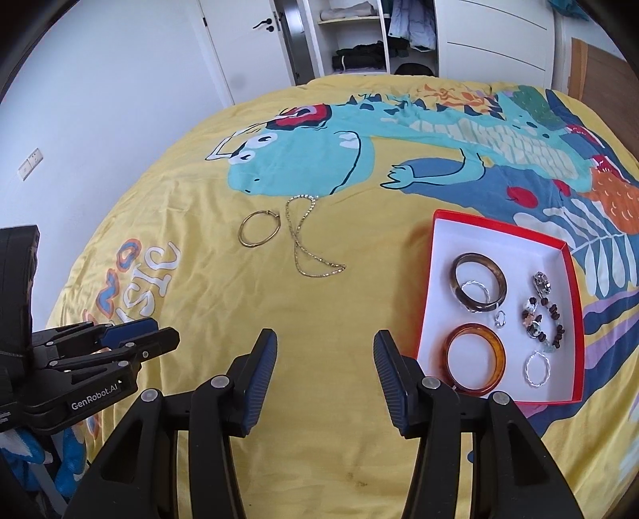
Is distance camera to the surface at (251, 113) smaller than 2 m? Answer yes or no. Yes
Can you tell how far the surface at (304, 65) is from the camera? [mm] 1346 mm
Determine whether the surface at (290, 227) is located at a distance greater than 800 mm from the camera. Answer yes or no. No
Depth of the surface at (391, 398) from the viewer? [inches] 3.1 in
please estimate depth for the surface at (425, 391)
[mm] 70 mm
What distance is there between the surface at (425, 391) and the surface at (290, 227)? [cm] 31.1 cm
